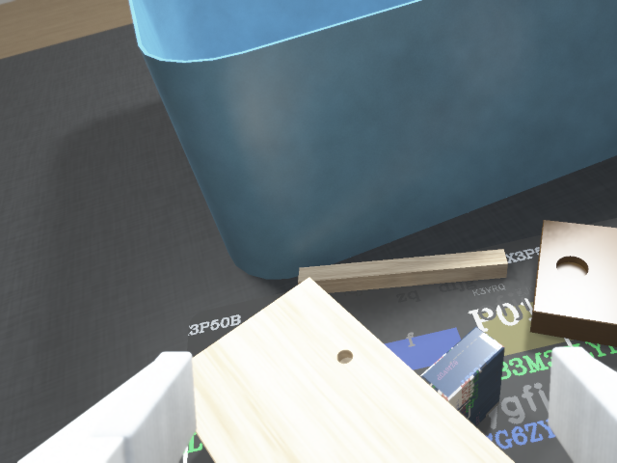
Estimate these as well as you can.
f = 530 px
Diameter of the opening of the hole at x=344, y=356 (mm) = 7
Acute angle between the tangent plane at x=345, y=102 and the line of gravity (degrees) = 0
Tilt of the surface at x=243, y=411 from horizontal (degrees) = 0
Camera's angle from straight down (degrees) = 48
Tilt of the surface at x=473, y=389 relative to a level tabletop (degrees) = 90
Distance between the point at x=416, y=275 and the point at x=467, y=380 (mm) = 111
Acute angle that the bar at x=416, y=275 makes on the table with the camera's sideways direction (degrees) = 4
